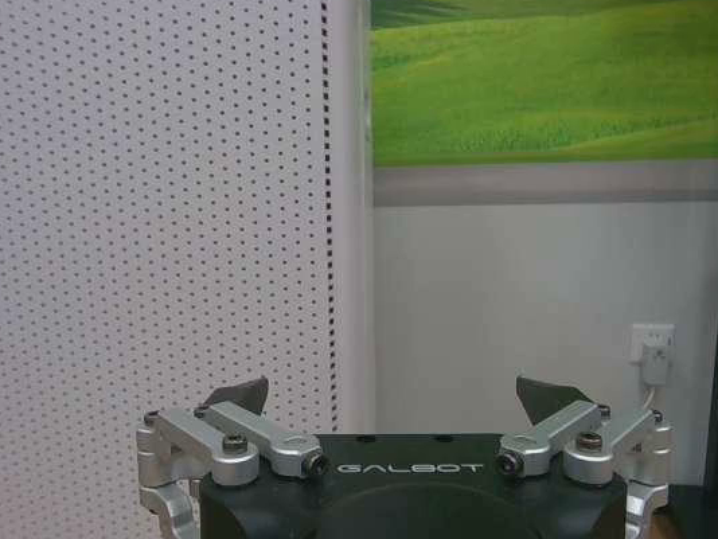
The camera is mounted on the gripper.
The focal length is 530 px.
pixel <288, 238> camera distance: 63.0cm.
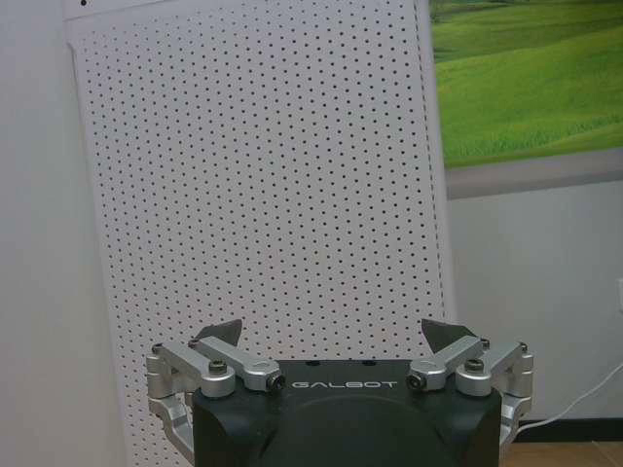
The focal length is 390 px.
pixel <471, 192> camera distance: 105.0cm.
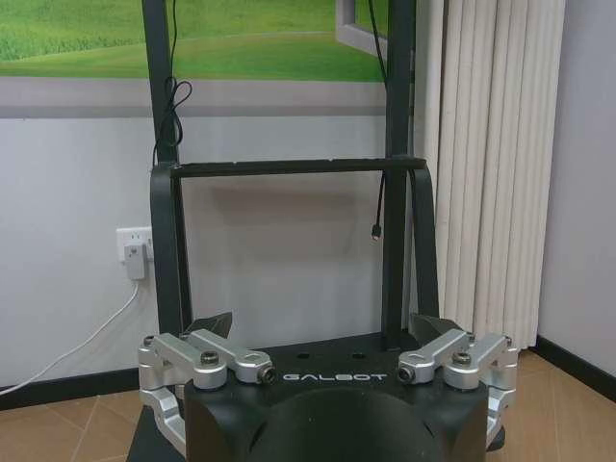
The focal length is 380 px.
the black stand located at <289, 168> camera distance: 67.0cm.
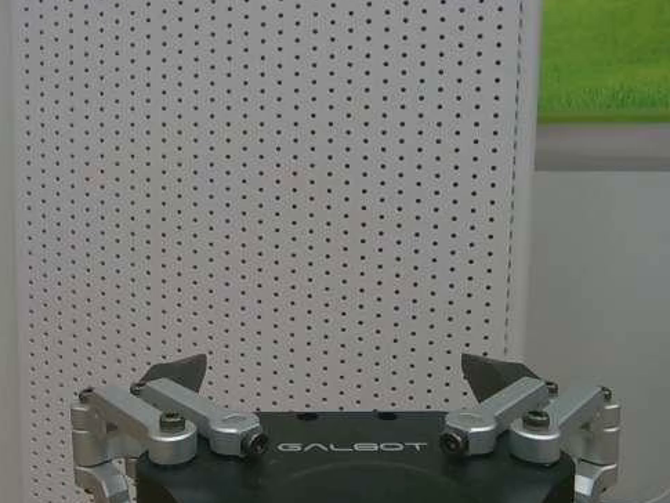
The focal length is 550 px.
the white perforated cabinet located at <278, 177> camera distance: 53.3cm.
